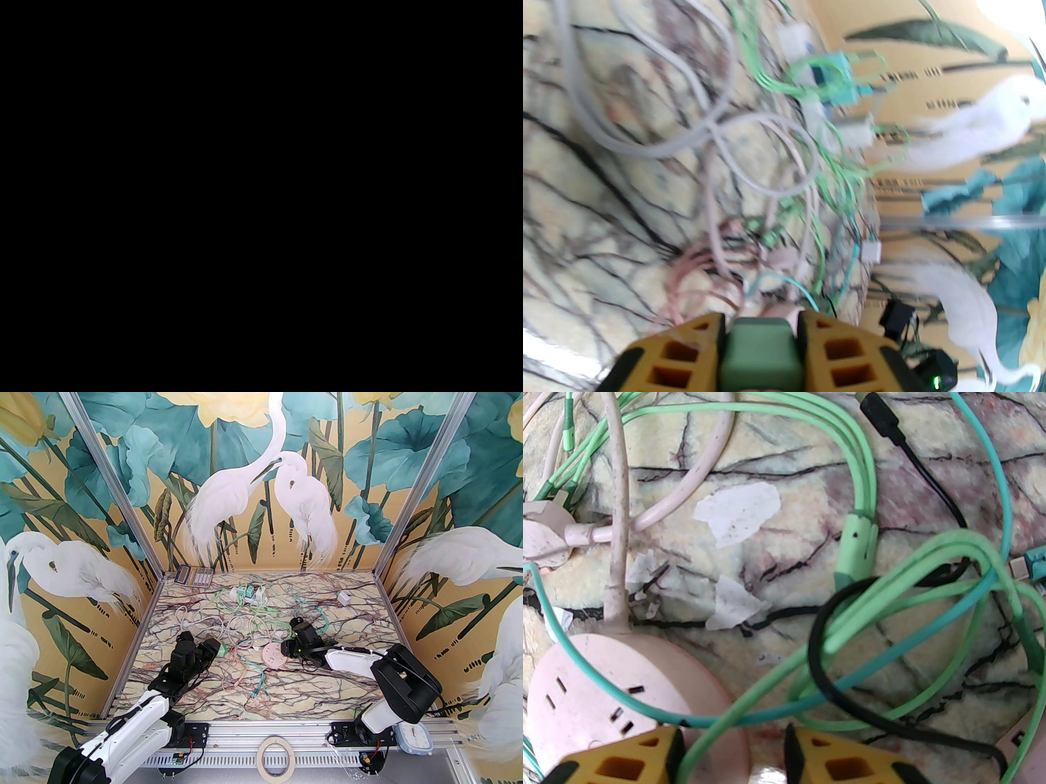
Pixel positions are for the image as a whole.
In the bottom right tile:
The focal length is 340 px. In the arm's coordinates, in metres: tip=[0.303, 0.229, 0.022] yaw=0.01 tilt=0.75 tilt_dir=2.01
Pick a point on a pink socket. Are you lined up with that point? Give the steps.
Pink socket: pixel (587, 711)
Going straight down, the gripper lands at: (745, 715)
Error right in the image: about -0.063 m
Error up in the image: about -0.008 m
Image right, in the arm's axes = (cos(yaw), sin(yaw)) = (cos(0.01), sin(0.01)) = (1.000, 0.010)
Image up, in the arm's axes = (-sin(yaw), cos(yaw)) = (-0.010, 1.000)
Move = error right * image right + error up * image up = -0.063 * (1.000, 0.010) + (-0.008) * (-0.010, 1.000) = (-0.063, -0.009) m
Goal = tip + move = (0.303, 0.229) + (-0.063, -0.009) = (0.240, 0.220) m
Distance to move = sqrt((-0.063)^2 + (-0.009)^2) = 0.064 m
Lined up (within 0.02 m)? 0.064 >= 0.02, so no
